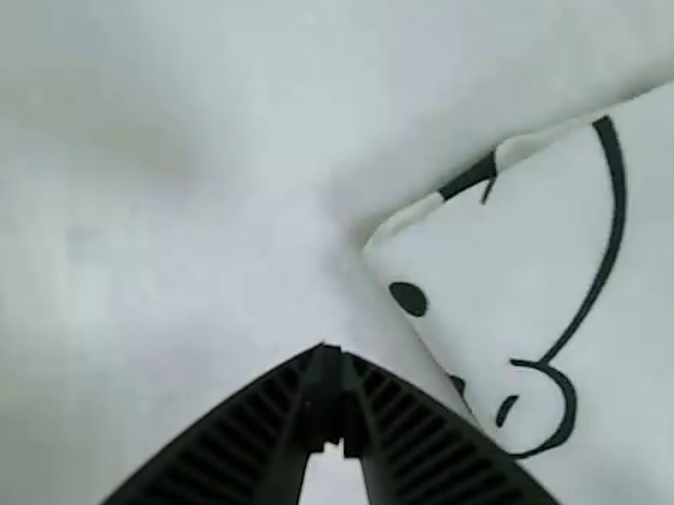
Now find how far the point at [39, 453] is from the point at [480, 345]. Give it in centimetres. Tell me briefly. The distance separating the point at [480, 345] and the point at [39, 453] is roughly 12.6 centimetres.
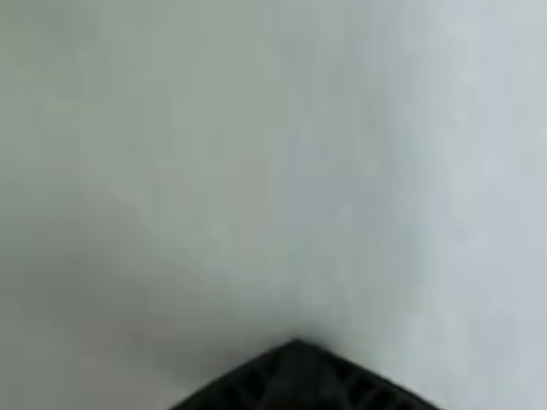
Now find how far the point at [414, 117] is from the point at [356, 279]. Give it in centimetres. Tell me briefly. The distance separating the point at [356, 279] and the point at [414, 117] is roughly 2.9 centimetres.
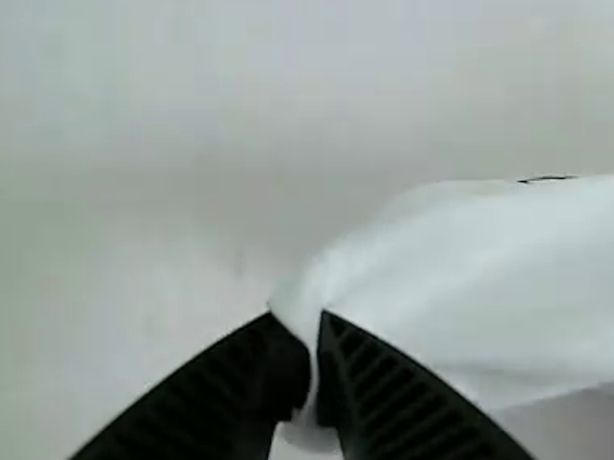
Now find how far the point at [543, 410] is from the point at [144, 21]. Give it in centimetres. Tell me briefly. The distance separating the point at [144, 21] and the point at [543, 410] is roughly 24.7 centimetres.
